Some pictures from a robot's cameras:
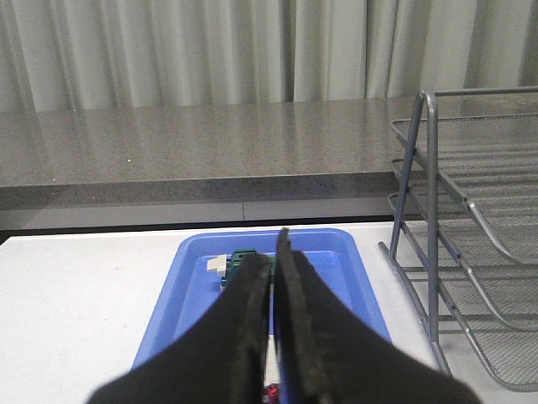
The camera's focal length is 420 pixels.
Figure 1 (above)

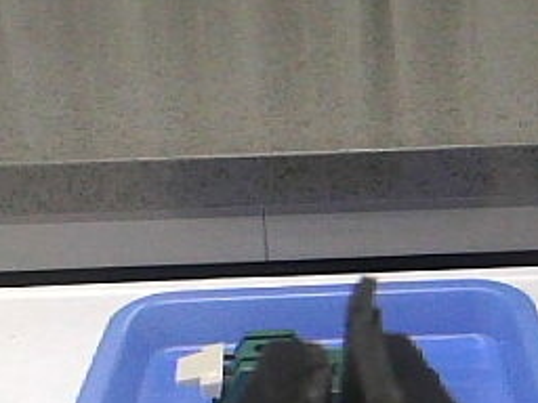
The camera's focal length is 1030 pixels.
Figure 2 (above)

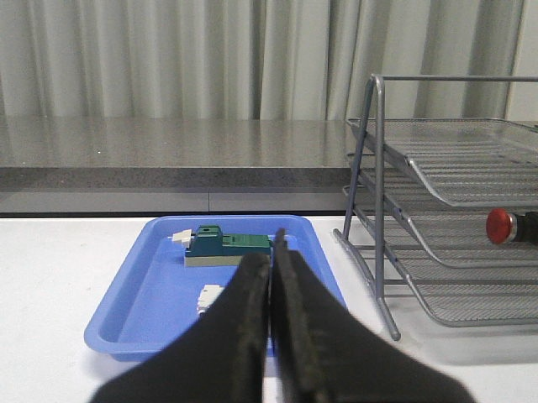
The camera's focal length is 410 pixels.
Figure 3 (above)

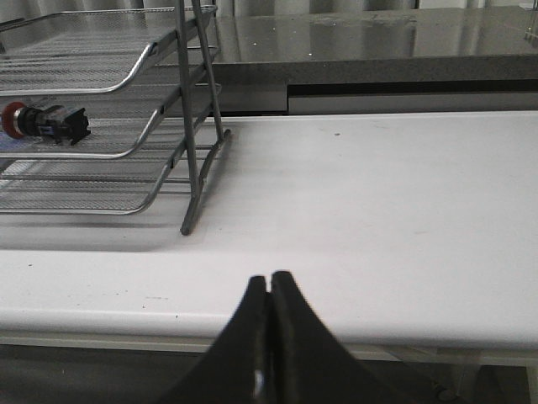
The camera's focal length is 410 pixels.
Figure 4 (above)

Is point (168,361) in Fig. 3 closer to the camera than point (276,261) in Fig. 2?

yes

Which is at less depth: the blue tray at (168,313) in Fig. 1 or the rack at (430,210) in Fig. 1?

rack

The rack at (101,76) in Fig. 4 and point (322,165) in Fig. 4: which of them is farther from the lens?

point (322,165) in Fig. 4

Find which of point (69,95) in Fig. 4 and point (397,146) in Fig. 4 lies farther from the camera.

point (397,146) in Fig. 4

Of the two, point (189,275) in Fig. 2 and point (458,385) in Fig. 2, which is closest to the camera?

point (458,385) in Fig. 2

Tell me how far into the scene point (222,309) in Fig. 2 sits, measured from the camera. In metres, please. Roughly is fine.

0.66

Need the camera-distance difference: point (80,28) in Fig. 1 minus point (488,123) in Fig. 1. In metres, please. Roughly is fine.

0.54

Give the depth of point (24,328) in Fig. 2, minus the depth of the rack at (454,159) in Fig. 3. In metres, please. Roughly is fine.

0.15

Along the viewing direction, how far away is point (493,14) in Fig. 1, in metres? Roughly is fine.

1.17

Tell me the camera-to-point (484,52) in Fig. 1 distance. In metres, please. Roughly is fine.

1.22

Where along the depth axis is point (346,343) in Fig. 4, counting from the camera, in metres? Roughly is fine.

0.33

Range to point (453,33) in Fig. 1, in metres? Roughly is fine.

1.15

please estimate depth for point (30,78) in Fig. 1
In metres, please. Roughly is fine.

1.20

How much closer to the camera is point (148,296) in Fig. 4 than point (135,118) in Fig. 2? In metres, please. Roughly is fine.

0.43

